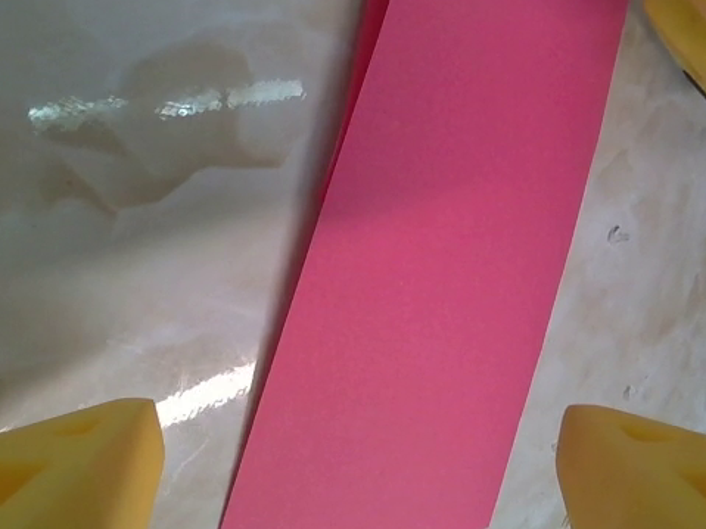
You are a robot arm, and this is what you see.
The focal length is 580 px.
Q: how far are the fingertips from the sheet @ (462, 229)?
(1) 0.077m
(2) 0.052m
Answer:
1
